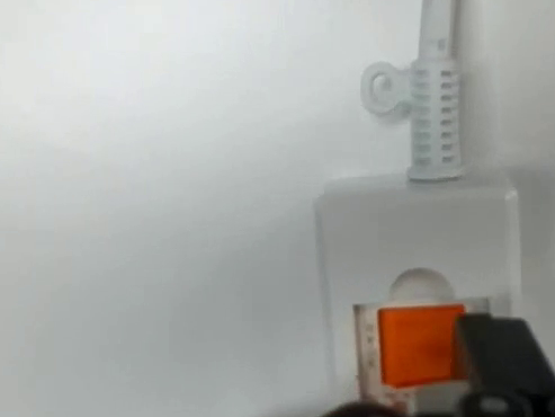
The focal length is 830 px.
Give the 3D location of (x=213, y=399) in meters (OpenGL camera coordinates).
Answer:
(-0.019, -0.058, -0.248)

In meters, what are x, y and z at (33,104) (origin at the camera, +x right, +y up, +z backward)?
(-0.068, 0.029, -0.242)

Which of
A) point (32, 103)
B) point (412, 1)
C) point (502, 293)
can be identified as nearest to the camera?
point (502, 293)

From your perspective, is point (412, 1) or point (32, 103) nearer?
point (412, 1)

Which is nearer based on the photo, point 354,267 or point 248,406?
point 354,267

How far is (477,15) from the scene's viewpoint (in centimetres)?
22.2

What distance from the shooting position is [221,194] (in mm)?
238

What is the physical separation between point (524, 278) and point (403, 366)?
53mm

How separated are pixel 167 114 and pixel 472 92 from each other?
84mm

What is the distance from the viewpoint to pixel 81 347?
9.90 inches

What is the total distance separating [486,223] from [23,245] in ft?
0.45

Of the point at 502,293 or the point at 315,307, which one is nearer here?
the point at 502,293

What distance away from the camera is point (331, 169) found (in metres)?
0.23

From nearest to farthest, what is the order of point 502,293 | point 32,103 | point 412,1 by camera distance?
point 502,293 → point 412,1 → point 32,103

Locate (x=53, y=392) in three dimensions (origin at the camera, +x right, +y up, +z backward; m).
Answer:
(-0.068, -0.057, -0.255)

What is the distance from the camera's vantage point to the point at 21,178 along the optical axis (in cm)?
24.6

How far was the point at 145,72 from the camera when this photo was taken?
0.775 feet

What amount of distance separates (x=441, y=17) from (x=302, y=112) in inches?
1.82

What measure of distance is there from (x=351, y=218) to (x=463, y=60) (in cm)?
6.1

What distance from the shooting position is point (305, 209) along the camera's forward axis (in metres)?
0.23

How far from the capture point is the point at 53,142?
0.24 metres

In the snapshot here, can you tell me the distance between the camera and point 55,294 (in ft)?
0.82

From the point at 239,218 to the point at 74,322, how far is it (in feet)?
0.20
